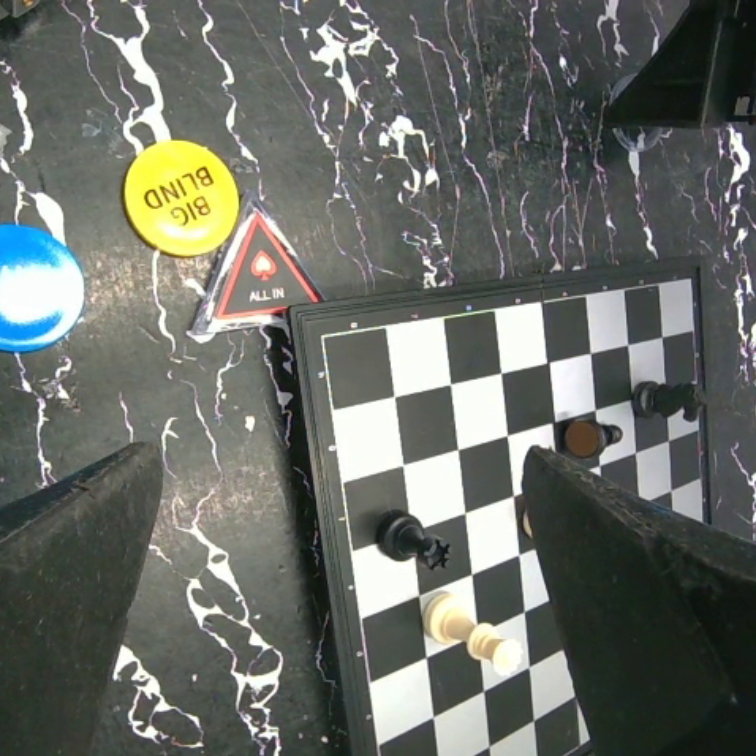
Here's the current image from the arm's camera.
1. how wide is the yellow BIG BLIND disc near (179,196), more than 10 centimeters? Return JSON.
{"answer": false}
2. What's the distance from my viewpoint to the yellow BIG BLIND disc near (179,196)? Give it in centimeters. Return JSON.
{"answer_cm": 27}
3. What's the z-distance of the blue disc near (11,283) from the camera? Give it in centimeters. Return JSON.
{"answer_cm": 24}
